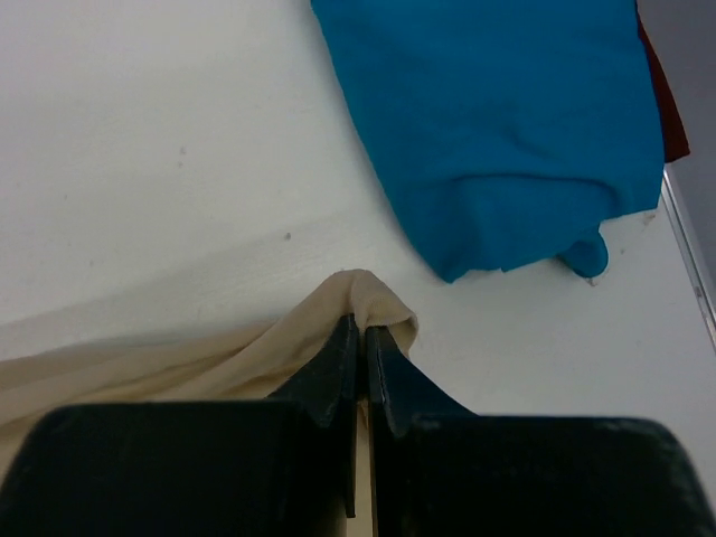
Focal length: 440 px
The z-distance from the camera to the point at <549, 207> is 248mm.
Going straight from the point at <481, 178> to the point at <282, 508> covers 234mm.
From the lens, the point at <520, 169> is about 242mm away.
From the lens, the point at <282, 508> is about 34mm away.
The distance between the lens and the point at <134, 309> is 256mm.
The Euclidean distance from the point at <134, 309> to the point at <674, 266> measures 384mm.
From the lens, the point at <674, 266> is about 337mm away.
